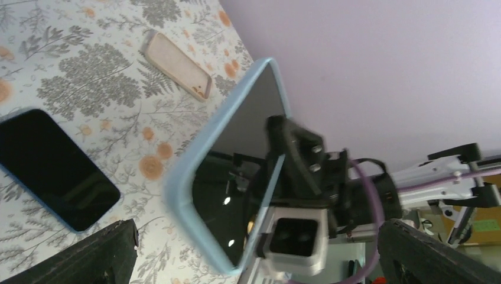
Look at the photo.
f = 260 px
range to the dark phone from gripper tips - 30.2 centimetres
